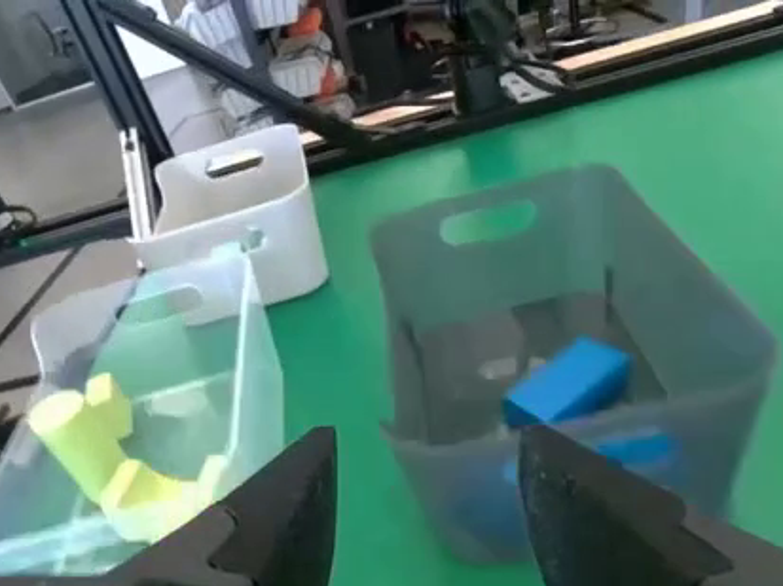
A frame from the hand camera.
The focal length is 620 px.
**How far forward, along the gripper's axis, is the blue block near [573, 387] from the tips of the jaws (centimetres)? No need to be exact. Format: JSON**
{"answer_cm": 17}

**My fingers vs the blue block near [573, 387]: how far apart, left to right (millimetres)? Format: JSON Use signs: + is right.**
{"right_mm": 88}

